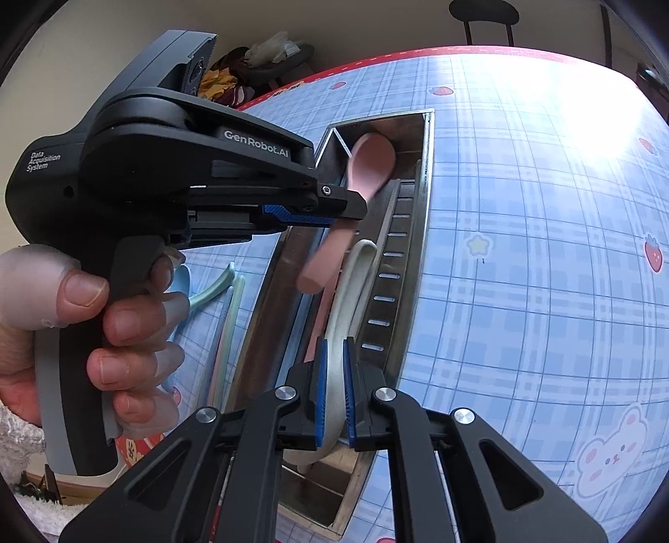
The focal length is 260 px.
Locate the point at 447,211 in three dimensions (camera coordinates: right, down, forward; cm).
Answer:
(8.1, -4.7, 16.6)

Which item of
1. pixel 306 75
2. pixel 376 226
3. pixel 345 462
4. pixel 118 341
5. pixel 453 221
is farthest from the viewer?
pixel 306 75

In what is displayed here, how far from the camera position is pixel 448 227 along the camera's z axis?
161 millimetres

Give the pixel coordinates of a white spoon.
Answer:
[356, 284]

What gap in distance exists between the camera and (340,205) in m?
0.139

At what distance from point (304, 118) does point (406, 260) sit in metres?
0.280

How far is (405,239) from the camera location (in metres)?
0.172

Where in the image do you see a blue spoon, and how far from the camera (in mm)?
(182, 276), 263 mm

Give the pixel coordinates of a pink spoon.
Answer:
[372, 163]

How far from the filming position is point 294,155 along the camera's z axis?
91 mm

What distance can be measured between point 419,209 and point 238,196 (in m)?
0.093

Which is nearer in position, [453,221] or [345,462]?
[345,462]

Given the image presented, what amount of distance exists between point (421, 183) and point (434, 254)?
0.048 m

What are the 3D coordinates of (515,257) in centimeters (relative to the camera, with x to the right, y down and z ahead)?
(11.5, -1.3, 13.2)

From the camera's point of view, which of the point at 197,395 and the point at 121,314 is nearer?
the point at 121,314

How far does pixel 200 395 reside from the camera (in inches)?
8.12

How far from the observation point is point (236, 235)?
147 millimetres

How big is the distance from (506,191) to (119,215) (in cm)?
21.8

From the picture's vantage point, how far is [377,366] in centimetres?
14.8

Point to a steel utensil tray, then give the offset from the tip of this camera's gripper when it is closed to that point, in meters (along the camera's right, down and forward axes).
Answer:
[423,201], offset (0.049, -0.079, 0.002)

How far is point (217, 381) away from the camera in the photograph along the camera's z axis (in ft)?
0.646
